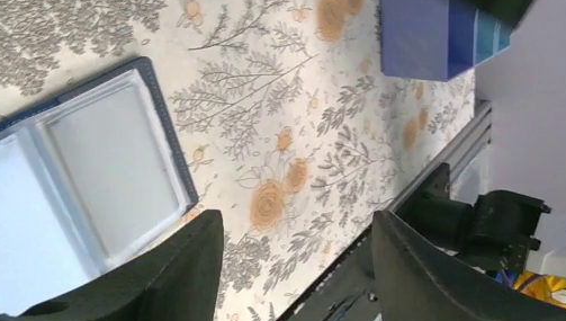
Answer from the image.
- What depth does the camera see the point at (x=284, y=73) at, in metres?
- 0.380 m from the camera.
- If I'm looking through this camera, how far away is the point at (x=38, y=130), in metres?
- Somewhere near 0.241 m.
- camera to the point at (x=297, y=5) distance pls
Measure in metres.
- About 0.380 m.
- The point at (x=226, y=296) — depth, in metres?
- Looks like 0.370 m.
- Can you tell how far the point at (x=548, y=88) is from the camera, in metres?
- Looks like 0.745 m.
